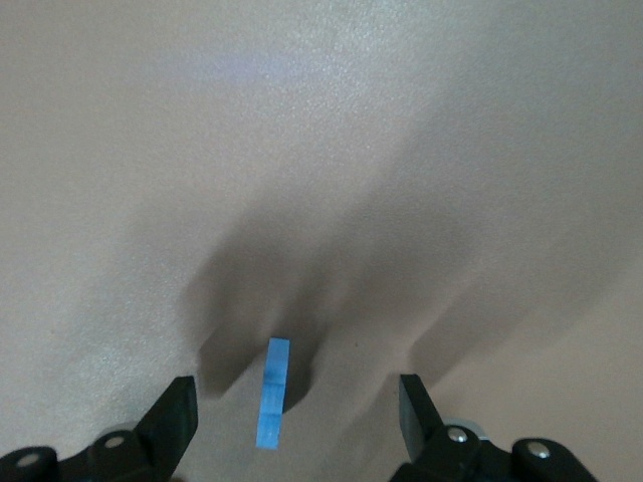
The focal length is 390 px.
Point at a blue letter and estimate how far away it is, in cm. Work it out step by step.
Position in the image: (272, 407)
Endpoints: (266, 449), (280, 337)
Apparent span = √((280 − 266)² + (449 − 337)²) = 113 px
Actual span ≈ 3.9 cm
Depth = focal length × actual span / apparent span = 390 × 3.9 / 113 = 13.5 cm
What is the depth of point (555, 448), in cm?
9.8
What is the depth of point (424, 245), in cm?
14.6
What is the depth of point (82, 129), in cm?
13.7
